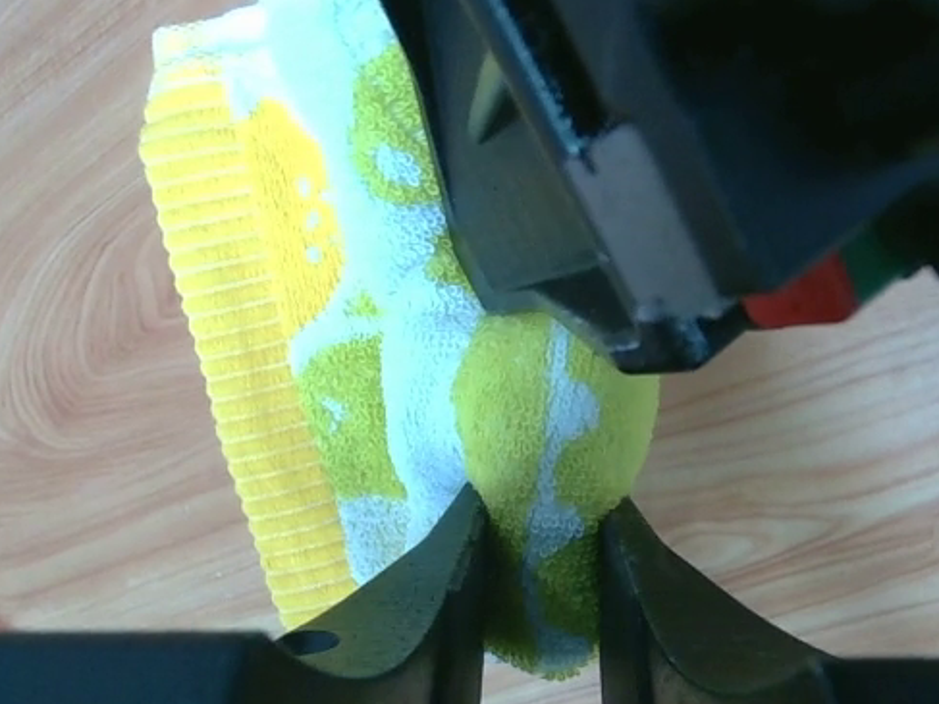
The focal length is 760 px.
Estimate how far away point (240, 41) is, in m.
0.142
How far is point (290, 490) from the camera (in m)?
0.153
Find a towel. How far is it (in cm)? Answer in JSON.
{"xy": [348, 338], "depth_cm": 14.4}
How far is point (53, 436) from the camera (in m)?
0.193
